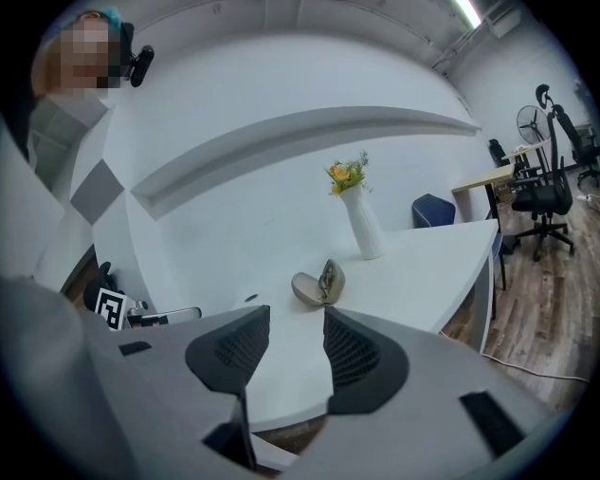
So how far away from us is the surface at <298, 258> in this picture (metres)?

0.716 metres

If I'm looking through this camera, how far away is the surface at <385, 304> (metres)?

0.219 metres

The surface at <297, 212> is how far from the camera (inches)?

28.7 inches

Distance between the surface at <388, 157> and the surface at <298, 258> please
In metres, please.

0.949 metres

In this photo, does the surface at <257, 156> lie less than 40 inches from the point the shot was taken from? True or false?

true

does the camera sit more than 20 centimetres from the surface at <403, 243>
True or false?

true

